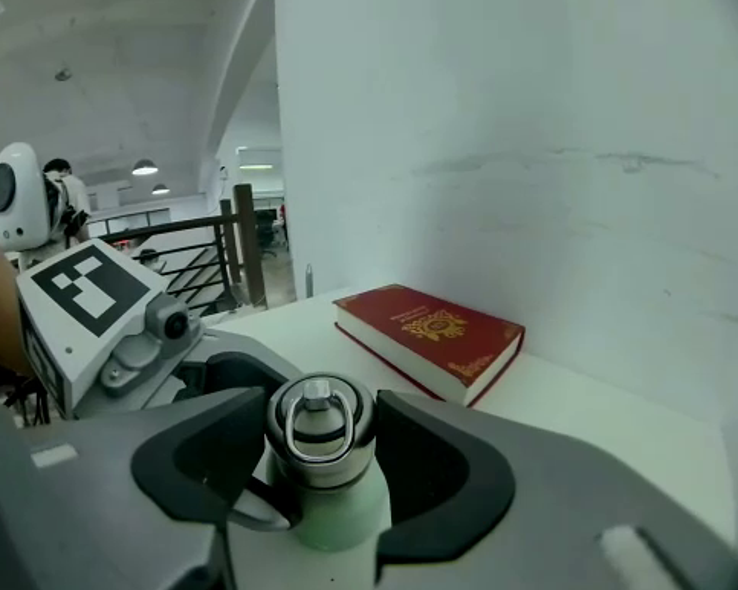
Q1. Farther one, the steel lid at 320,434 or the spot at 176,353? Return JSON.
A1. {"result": "spot at 176,353"}

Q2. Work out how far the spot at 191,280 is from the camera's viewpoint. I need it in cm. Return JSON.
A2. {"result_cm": 177}

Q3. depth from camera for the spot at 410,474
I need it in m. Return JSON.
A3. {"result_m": 0.08}

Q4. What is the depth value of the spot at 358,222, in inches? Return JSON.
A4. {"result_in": 23}

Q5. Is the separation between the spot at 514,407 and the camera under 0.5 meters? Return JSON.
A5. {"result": true}

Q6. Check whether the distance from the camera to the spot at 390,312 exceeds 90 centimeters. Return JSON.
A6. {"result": false}

